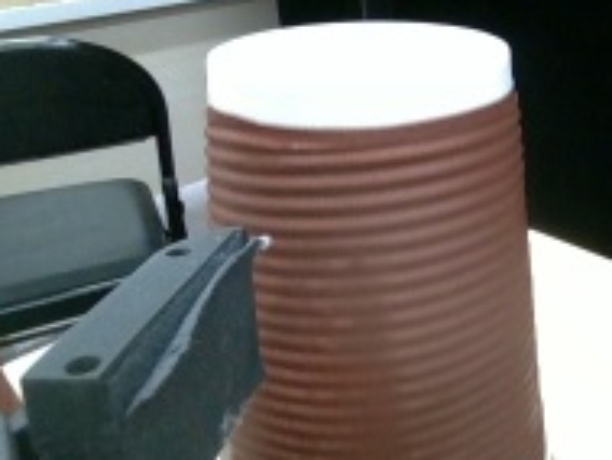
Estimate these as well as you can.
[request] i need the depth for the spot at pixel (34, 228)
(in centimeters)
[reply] 123.4 centimetres
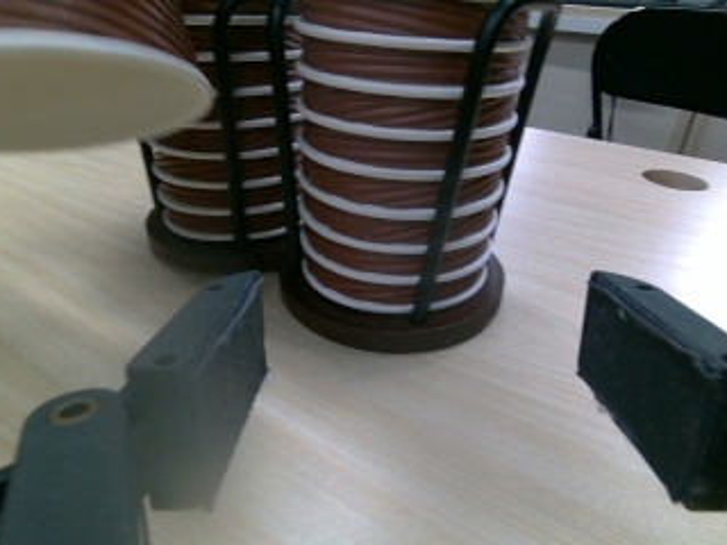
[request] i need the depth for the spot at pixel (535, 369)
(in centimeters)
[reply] 19.6 centimetres
